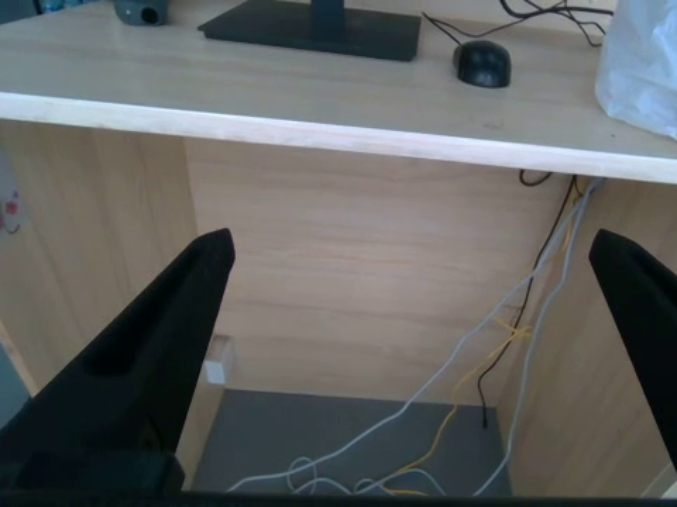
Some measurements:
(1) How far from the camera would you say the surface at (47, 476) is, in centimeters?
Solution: About 6 centimeters from the camera.
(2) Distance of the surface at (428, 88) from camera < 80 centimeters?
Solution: Yes.
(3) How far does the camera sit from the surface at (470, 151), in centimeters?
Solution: Estimated at 31 centimeters.
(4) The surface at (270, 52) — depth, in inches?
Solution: About 18 inches from the camera.
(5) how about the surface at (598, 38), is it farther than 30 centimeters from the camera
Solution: Yes.
